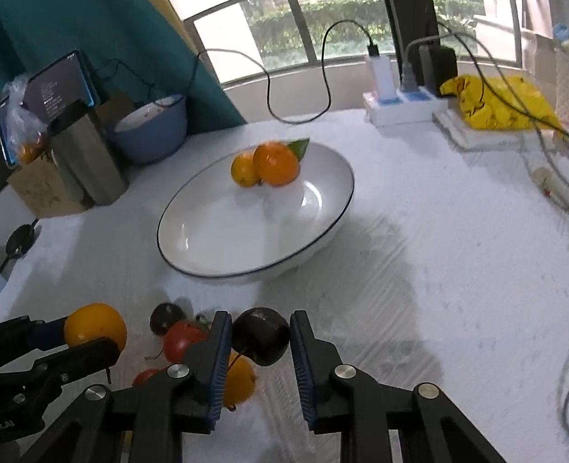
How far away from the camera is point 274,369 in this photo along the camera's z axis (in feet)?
0.491

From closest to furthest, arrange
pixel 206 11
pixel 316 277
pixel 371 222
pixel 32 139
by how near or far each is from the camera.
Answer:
1. pixel 316 277
2. pixel 371 222
3. pixel 32 139
4. pixel 206 11

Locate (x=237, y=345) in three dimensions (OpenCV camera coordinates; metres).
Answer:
(-0.020, 0.050, 0.114)

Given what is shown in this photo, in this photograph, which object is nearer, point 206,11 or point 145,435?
point 145,435

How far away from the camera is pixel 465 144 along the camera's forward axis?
23.1 centimetres

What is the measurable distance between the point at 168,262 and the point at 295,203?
11.8 centimetres

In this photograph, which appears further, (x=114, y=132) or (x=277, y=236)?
(x=114, y=132)

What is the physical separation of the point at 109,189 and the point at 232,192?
9.13 inches

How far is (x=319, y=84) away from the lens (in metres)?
1.644

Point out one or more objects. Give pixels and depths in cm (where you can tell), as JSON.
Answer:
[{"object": "power strip", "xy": [404, 106], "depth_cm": 30.1}, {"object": "dark purple round fruit", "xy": [262, 335], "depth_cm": 11.0}, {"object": "yellow bag", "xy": [498, 104]}]

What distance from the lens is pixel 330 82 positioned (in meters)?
1.626

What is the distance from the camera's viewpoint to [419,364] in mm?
126

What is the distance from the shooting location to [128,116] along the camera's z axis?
17.09 inches

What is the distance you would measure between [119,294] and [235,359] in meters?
0.168

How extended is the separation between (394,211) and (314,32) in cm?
183.0

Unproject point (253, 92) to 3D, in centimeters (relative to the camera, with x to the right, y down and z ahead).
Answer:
(-19.9, -98.8, 178.6)

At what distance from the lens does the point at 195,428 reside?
6.0 centimetres

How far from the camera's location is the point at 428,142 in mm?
270
